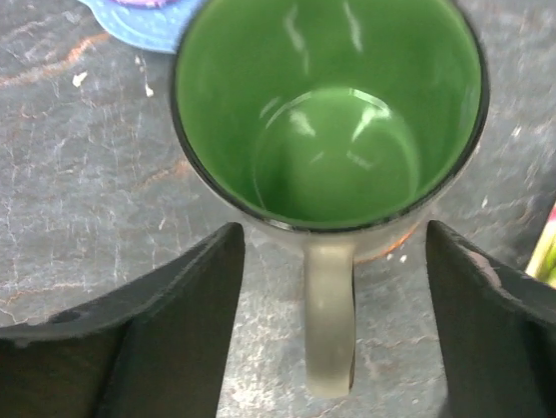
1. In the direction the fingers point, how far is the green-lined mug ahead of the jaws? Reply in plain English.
The gripper's remaining advance to be level with the green-lined mug is 99mm.
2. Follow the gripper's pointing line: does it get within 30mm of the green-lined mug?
yes
